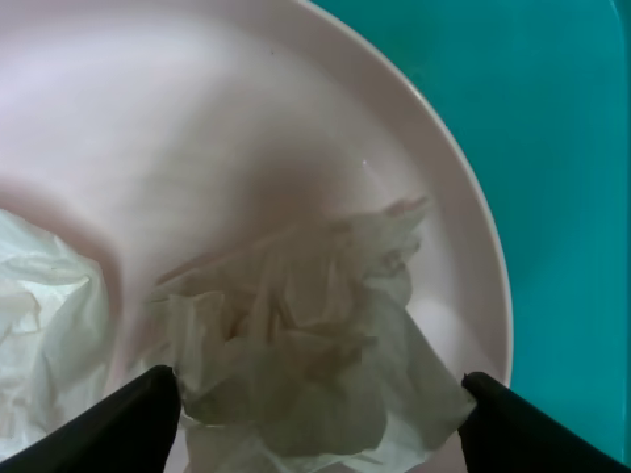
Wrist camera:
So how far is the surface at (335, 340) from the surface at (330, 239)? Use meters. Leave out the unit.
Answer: 0.026
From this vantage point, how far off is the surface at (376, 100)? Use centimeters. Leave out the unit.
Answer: 9.9
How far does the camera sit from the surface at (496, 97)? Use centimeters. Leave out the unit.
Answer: 11.6
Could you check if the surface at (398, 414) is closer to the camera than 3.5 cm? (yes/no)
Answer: No
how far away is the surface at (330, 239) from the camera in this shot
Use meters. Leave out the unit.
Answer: 0.108
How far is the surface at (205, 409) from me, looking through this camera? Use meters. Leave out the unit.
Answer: 0.094
